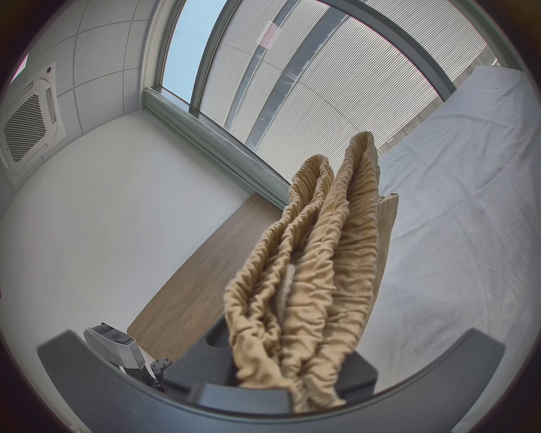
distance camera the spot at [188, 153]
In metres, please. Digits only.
1.359
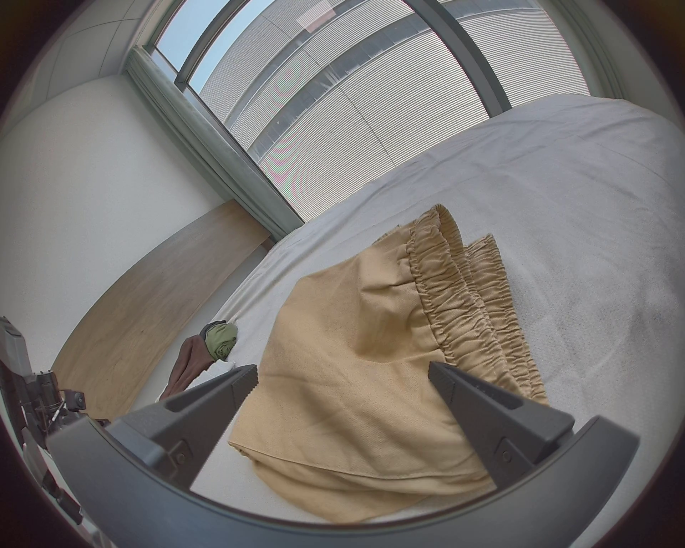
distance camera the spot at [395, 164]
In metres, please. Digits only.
0.915
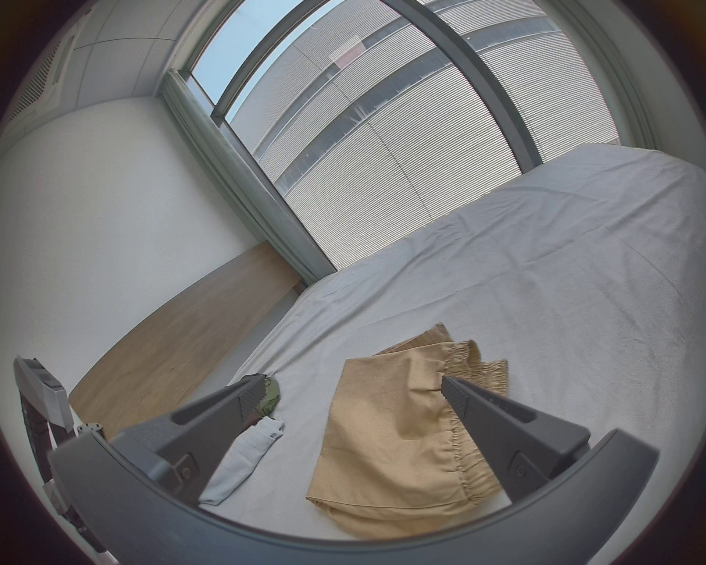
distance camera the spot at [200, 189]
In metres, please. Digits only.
1.075
